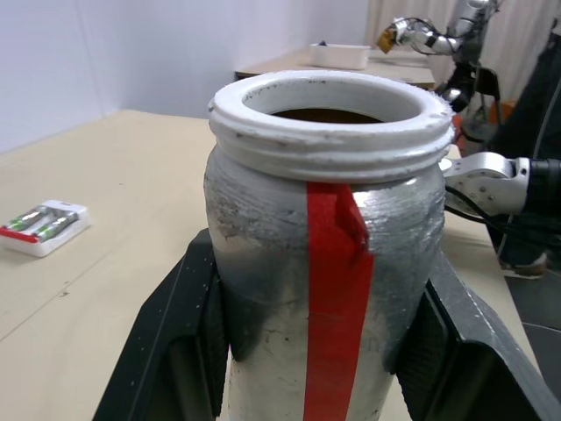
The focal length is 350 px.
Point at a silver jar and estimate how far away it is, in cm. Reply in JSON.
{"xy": [267, 158], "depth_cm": 5.4}
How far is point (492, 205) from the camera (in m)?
0.350
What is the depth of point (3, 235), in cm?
35.5
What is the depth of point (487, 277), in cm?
33.8
